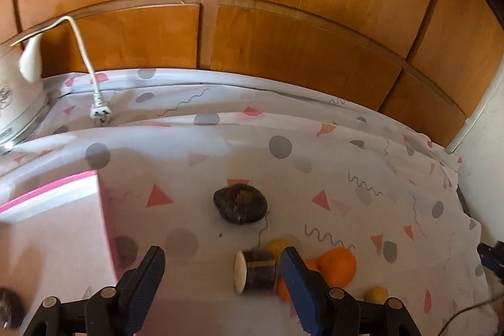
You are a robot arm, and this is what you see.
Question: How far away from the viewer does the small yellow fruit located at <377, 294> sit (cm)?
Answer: 16.0cm

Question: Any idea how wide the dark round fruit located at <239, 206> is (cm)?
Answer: 4.5cm

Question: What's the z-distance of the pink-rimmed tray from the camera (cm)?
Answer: 16.1cm

